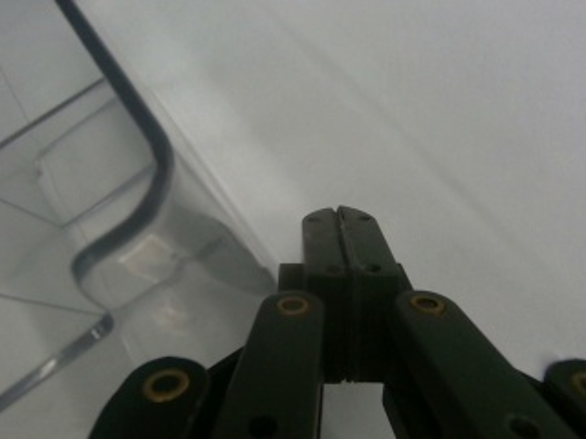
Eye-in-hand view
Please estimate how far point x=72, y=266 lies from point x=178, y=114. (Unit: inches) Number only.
2.9
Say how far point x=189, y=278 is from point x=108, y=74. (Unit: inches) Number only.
4.3
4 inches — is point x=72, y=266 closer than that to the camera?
No
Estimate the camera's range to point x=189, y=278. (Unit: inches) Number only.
5.6
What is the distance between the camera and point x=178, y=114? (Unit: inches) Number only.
6.7
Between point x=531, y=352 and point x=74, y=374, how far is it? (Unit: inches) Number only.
5.8
